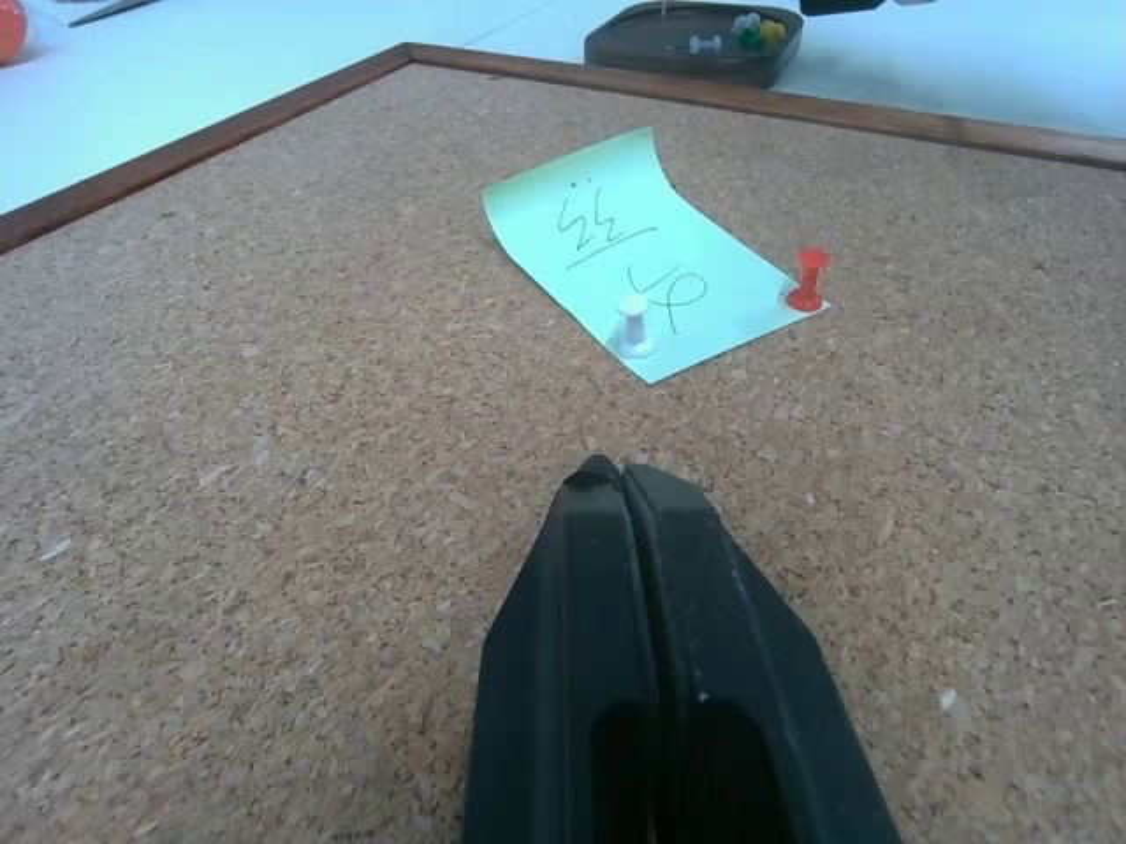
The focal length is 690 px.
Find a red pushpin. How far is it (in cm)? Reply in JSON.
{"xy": [815, 259], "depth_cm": 14.9}
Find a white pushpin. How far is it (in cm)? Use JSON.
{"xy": [636, 343], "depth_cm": 14.4}
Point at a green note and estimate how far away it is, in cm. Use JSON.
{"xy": [595, 224], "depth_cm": 17.9}
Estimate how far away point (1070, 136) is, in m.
0.204
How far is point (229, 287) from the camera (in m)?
0.167
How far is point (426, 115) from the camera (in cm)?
24.7
